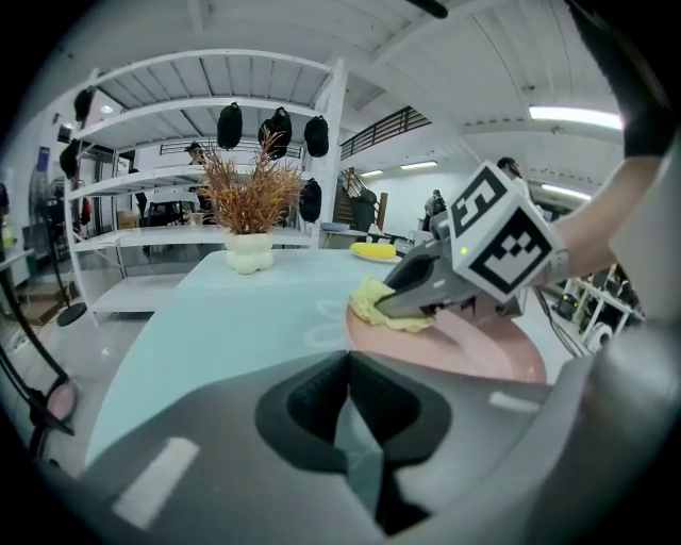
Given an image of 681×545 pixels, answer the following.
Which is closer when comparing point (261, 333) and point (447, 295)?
point (447, 295)

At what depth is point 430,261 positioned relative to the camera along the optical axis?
0.177 m

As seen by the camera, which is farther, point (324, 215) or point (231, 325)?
point (324, 215)

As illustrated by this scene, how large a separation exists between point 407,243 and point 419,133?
294.0 cm

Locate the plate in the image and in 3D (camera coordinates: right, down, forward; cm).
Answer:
(484, 350), at (17.8, 10.1, 15.2)

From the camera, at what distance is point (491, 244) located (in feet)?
0.269

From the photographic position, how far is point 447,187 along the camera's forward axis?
343.7 centimetres

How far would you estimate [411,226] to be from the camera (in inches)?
175.96

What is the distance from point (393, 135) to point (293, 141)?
11.492 ft

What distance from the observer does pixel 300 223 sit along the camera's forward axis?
4.535 ft

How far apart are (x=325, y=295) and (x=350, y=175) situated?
5869mm

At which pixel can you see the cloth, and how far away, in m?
[370, 303], 0.205 m

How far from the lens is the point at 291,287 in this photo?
277 mm

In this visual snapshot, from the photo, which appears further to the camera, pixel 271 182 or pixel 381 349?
pixel 271 182

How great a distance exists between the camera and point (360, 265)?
45.4 cm

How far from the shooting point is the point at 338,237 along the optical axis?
4.389ft

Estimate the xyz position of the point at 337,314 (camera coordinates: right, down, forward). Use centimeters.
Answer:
(-0.9, 6.1, 22.3)

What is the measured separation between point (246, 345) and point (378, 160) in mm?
5825

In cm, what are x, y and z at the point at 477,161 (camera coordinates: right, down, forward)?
(305.9, -253.7, 260.9)
